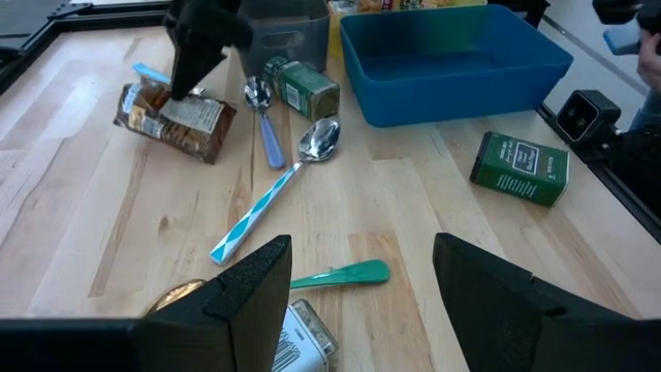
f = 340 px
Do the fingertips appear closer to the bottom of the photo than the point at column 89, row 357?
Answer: no
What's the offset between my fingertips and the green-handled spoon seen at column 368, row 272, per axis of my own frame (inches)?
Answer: right: 0.7 inches, down: 4.0 inches and forward: 5.4 inches
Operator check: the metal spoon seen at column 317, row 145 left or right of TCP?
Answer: left
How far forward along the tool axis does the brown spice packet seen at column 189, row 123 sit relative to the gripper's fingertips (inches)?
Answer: 10.9 inches
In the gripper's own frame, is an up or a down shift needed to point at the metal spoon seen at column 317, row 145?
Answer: down
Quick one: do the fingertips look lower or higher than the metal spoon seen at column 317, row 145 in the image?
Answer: lower
